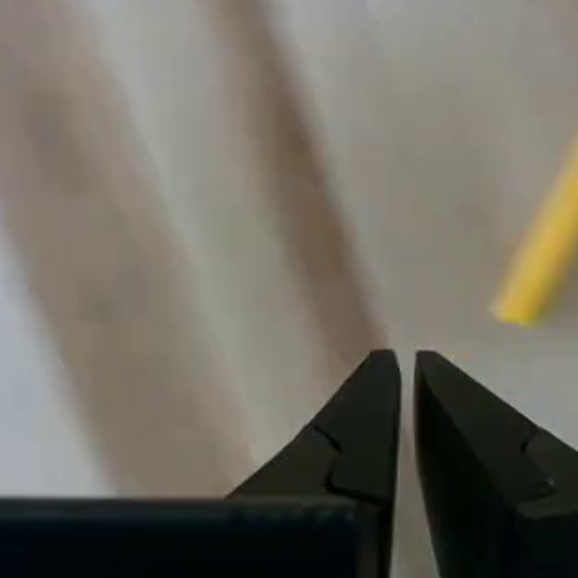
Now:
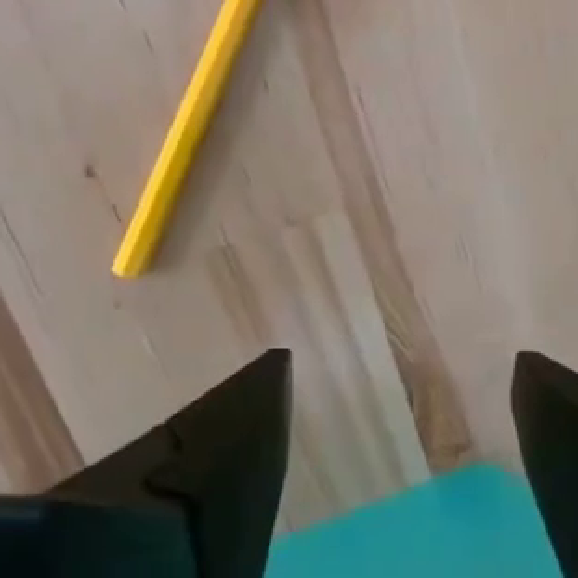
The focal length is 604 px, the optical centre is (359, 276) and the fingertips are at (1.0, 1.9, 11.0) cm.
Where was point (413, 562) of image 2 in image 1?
out of view
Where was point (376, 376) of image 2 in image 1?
out of view
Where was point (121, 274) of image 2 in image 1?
[504, 322]
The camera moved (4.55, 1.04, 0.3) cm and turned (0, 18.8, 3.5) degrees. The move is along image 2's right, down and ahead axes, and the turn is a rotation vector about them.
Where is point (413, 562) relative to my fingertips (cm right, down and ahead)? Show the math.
Same point in image 1: out of view, so can't triangulate
Estimated depth ≈ 17.8 cm
Right of the camera = (x - centre x) · depth / focal length = (413 - 359) · 17.8 / 604 = 1.6 cm
Down from the camera = (y - centre y) · depth / focal length = (562 - 276) · 17.8 / 604 = 8.4 cm
From the fingertips = (right, down, depth) - fingertips = (1.6, 8.4, 17.8) - (1.0, 1.9, 11.0) = (0.6, 6.5, 6.8) cm
Between the fingers? no
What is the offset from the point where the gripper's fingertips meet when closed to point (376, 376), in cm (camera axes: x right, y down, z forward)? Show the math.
Same point in image 1: out of view, so can't triangulate
Estimated depth ≈ 17.4 cm
Right of the camera = (x - centre x) · depth / focal length = (376 - 359) · 17.4 / 604 = 0.5 cm
Down from the camera = (y - centre y) · depth / focal length = (376 - 276) · 17.4 / 604 = 2.9 cm
From the fingertips = (right, down, depth) - fingertips = (0.5, 2.9, 17.4) - (1.0, 1.9, 11.0) = (-0.5, 1.0, 6.4) cm
Between the fingers? no
